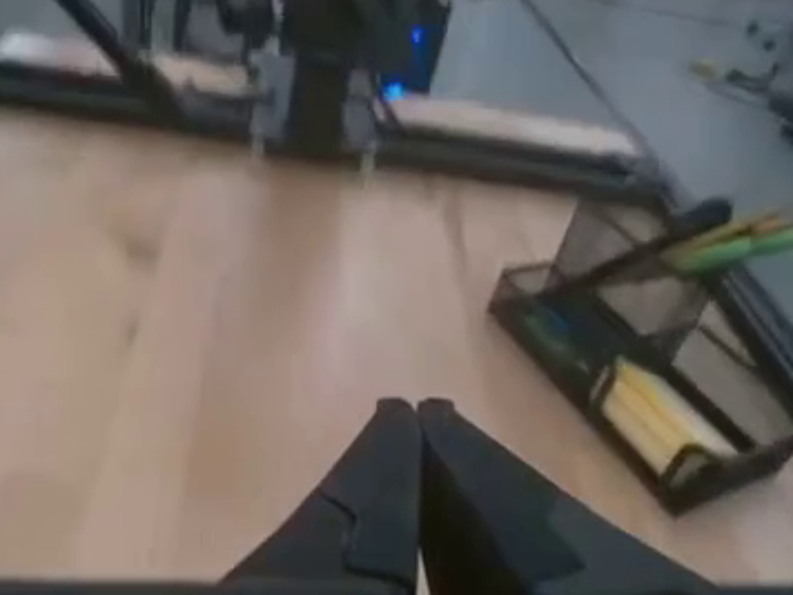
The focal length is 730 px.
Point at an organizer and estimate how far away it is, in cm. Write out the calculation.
Position in the image: (600, 313)
Edges: (560, 250), (763, 478)
Apparent size = sqrt((763 - 560)^2 + (478 - 250)^2) = 305 px
Real size ≈ 21.3 cm
Depth = focal length * real size / apparent size = 730 * 21.3 / 305 = 51.0 cm
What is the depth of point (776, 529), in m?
0.45
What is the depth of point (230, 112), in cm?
71.3
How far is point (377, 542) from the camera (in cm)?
6.5
